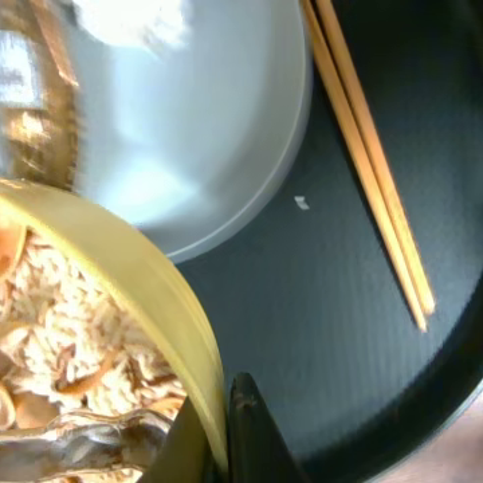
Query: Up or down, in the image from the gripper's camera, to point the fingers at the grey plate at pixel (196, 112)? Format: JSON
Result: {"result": "up"}
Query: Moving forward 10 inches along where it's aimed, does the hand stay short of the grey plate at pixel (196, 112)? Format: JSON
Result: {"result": false}
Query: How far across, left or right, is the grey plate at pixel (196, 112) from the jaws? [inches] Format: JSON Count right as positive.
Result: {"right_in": -0.6}
